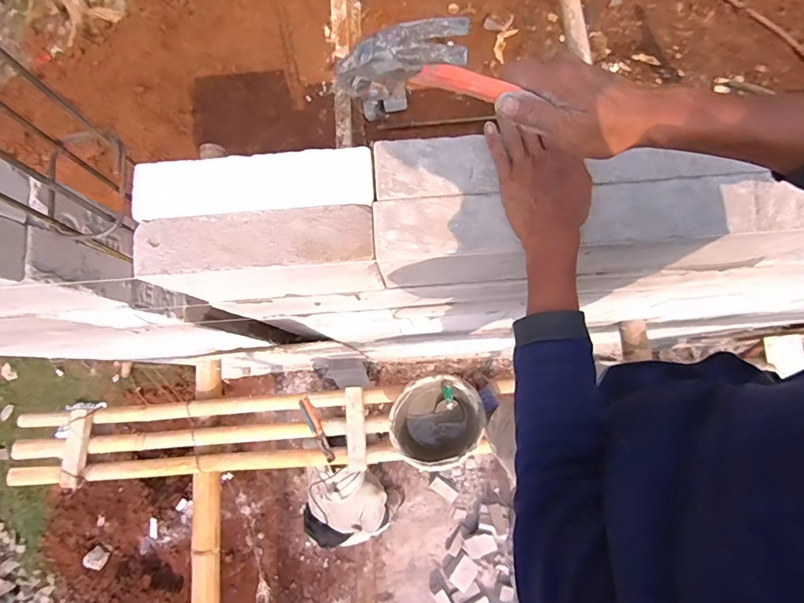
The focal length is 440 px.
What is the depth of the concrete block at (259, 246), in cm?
61.6
